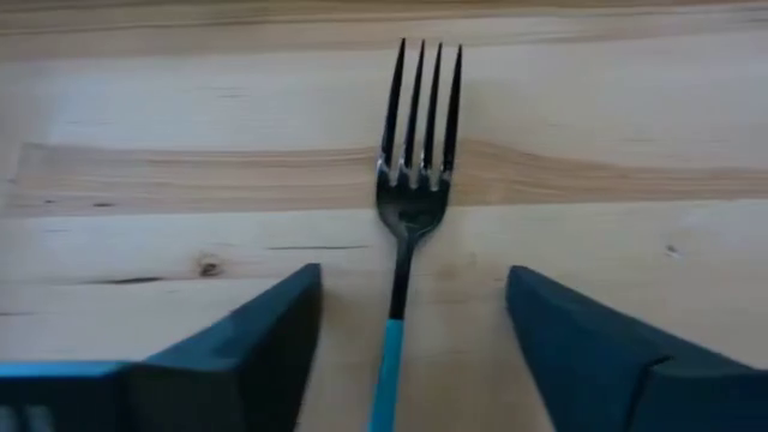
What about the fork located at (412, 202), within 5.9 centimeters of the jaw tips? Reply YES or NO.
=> YES
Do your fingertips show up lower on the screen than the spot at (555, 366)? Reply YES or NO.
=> NO
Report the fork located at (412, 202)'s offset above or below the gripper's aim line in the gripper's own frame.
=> up: 2.2 centimeters
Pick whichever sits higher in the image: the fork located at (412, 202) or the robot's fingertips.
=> the fork located at (412, 202)
